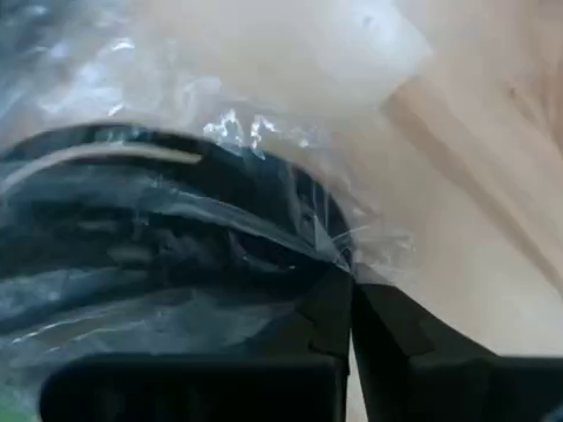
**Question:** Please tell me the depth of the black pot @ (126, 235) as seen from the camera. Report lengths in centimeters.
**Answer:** 11.5

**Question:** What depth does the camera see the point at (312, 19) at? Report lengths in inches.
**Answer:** 4.4

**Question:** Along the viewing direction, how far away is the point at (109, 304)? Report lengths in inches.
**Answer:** 4.8

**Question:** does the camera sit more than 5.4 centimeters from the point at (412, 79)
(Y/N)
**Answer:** Y

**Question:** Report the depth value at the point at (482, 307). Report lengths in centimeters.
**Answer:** 11.8

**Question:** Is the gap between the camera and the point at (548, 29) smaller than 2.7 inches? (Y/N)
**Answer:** N

